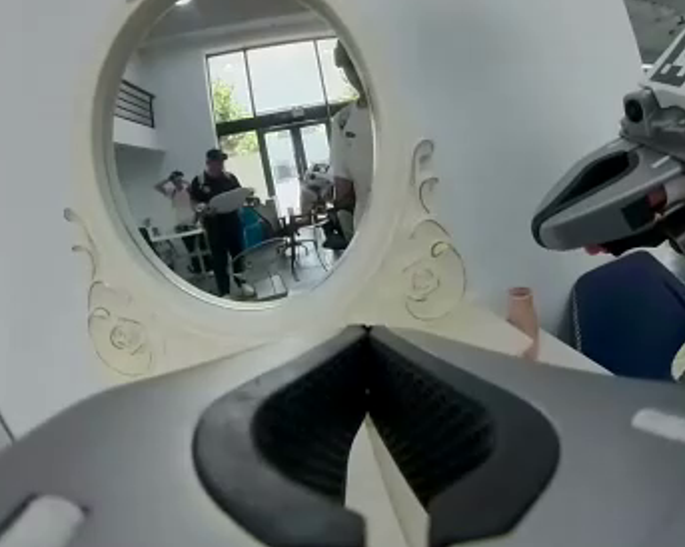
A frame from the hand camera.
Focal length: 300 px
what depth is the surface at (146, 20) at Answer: approx. 337 mm
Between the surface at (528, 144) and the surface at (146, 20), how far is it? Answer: approx. 732 mm
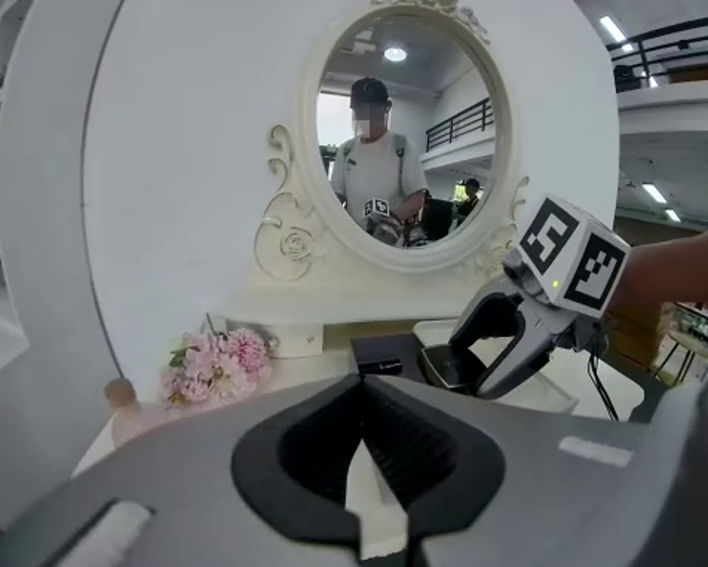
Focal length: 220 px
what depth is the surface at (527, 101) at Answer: approx. 395 mm
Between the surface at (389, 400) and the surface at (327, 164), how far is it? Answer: approx. 420 mm
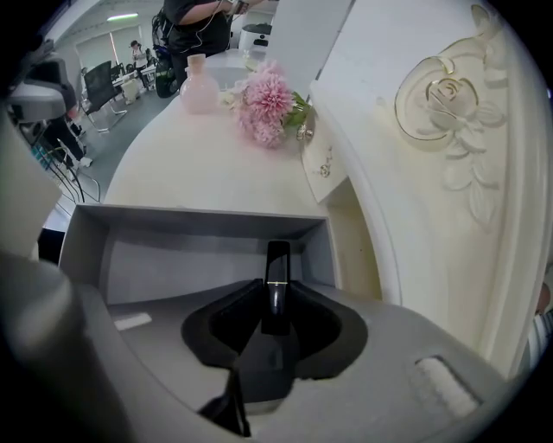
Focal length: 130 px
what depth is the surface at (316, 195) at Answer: approx. 158 mm
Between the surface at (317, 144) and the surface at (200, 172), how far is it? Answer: approx. 146 mm
